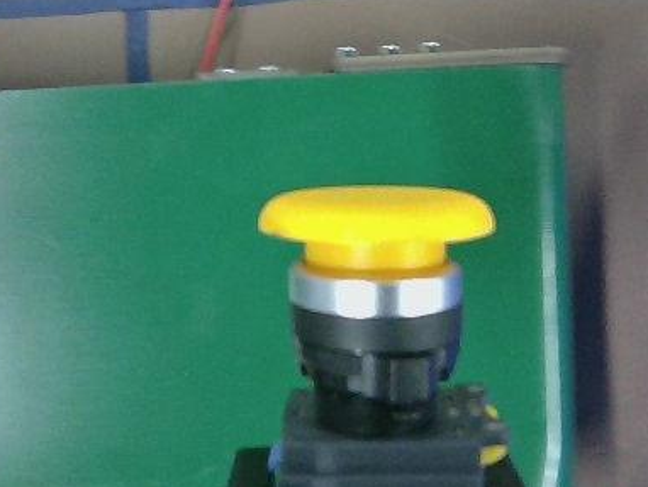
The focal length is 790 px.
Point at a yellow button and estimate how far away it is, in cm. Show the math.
Position in the image: (362, 228)
Edges: (263, 230), (492, 230)
Apparent size = 492 - 263 = 229 px
Actual size: about 4.1 cm
Depth = focal length * actual size / apparent size = 790 * 4.1 / 229 = 14.1 cm
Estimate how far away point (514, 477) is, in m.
0.139
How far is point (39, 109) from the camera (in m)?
0.259
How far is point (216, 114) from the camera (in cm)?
26.2
